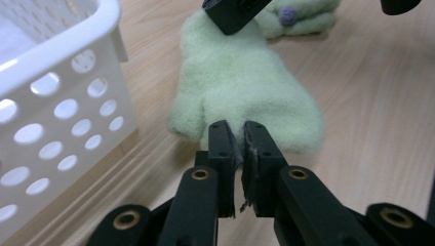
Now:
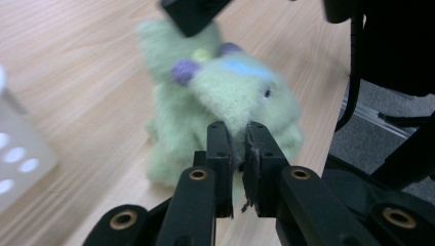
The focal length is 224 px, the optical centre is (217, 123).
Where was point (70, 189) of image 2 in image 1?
[149, 155]
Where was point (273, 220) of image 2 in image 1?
hidden
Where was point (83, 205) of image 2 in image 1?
[163, 173]
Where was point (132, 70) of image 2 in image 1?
hidden
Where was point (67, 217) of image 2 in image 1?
[148, 183]
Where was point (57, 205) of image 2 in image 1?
[138, 170]
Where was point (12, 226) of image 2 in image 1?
[98, 184]
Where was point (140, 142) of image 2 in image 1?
hidden
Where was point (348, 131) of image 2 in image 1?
hidden
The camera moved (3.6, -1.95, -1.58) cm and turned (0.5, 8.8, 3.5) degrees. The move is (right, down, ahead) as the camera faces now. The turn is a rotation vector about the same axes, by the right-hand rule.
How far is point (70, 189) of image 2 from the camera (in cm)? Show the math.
Match in image 1: (149, 155)
Lens distortion: small
Corrected for the turn = (149, 155) rotated by (-0.5, -8.8, -3.5) degrees = (111, 164)
Shift in x = 111 − 70 = 41 px
Pixels from centre = 111 − 217 = -106 px
Depth = (focal length × move right − pixels from centre × move ahead) / shift = (224 × 3.6 − (-106) × (-1.58)) / 41 = (806.4 − 167.48) / 41 = 638.92 / 41 = 15.6 cm
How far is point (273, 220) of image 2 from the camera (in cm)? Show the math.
Match in image 1: hidden, so can't triangulate
Depth by eye ≈ 15.7 cm
